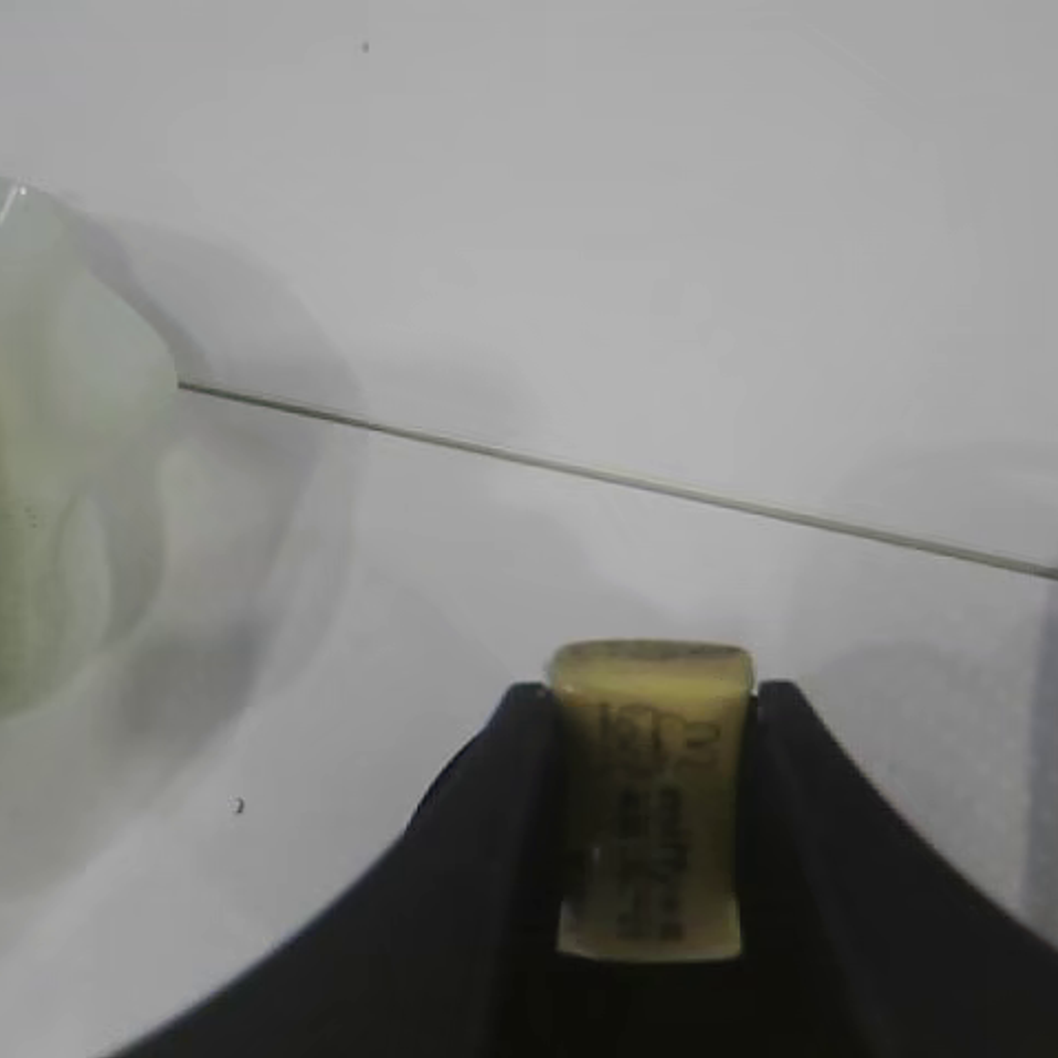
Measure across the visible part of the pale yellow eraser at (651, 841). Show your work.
Physical span ≈ 3.4 cm
Endpoints: (651, 641), (651, 961)
Span in the image = 961 − 641 = 320 px
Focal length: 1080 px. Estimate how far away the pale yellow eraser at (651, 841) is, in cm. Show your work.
Distance = focal length × physical span ÷ span in the image = 1080 × 3.4 ÷ 320 = 11.5 cm
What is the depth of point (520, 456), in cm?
32.9
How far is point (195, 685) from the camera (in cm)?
28.4
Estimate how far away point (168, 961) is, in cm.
25.0
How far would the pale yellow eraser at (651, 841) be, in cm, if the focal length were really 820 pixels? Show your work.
Distance = focal length × physical span ÷ span in the image = 820 × 3.4 ÷ 320 = 8.7 cm
